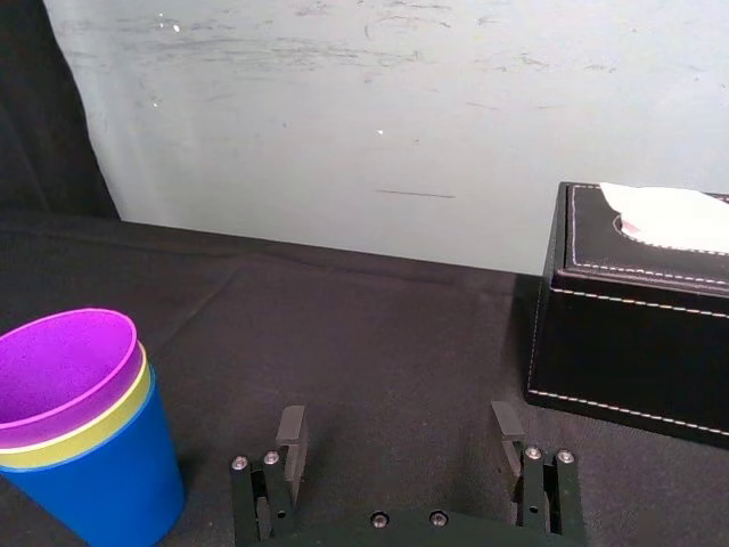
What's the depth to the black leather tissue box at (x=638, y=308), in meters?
0.214 m.
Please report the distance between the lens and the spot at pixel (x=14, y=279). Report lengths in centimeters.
42.4 cm.
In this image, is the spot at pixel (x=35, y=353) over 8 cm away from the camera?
Yes.
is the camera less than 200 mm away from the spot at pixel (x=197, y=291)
No.
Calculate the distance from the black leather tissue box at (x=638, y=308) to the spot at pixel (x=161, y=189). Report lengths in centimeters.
84.6 cm.
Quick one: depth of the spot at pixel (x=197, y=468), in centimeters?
24.6 cm.
